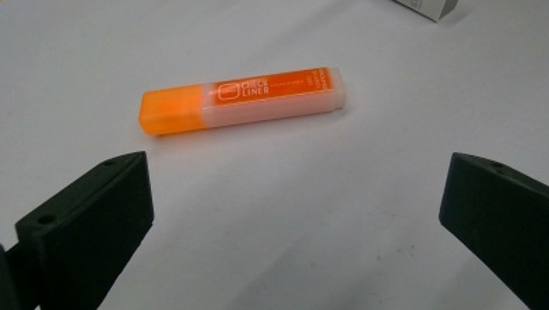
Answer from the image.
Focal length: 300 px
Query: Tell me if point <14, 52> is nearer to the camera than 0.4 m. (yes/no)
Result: yes
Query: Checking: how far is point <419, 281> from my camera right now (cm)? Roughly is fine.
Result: Point <419, 281> sits about 13 cm away.
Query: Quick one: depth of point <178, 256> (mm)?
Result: About 146 mm from the camera.
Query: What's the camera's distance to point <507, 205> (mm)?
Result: Approximately 73 mm.
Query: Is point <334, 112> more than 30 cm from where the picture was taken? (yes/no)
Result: no
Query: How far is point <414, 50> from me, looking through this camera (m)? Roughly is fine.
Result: Estimated at 0.19 m.
